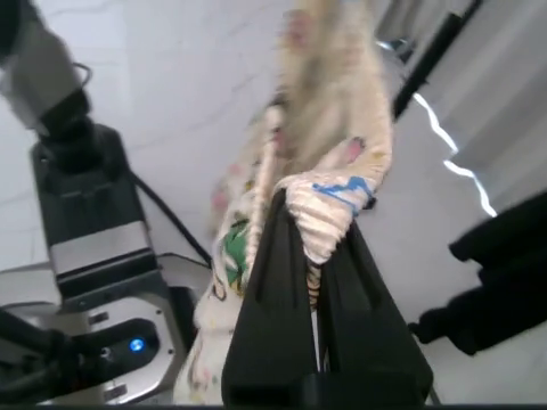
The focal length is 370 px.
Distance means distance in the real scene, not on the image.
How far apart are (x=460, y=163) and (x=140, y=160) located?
1.326m

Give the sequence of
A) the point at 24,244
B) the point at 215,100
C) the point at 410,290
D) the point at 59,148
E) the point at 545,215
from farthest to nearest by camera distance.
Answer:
the point at 215,100 > the point at 410,290 > the point at 24,244 > the point at 59,148 > the point at 545,215

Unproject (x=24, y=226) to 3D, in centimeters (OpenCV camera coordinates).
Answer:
(-69.4, 5.9, 100.8)

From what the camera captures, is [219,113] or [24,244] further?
[219,113]

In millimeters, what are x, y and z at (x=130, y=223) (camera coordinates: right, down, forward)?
(-232, 30, 593)

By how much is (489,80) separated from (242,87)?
99.5 centimetres

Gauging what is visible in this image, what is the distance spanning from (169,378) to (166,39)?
4.918ft

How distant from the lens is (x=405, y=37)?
189.0 centimetres

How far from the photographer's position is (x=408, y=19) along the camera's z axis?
1.827m

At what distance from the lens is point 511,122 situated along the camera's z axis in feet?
4.559

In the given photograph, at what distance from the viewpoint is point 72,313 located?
1.667ft

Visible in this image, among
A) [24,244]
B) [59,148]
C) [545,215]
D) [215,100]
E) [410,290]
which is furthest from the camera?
[215,100]

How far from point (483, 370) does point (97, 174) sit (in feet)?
4.101

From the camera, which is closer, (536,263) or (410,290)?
(536,263)

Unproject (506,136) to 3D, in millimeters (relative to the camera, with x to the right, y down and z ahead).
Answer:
(906, -269, 1421)

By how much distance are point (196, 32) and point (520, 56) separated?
131.6cm

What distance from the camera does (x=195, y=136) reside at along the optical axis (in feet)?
4.482

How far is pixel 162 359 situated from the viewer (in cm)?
50.6

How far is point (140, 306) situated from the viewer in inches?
20.73

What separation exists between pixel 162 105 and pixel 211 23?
585 millimetres

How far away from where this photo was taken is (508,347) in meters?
1.224

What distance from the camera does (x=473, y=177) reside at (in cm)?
158.7

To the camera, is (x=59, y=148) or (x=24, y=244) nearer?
(x=59, y=148)
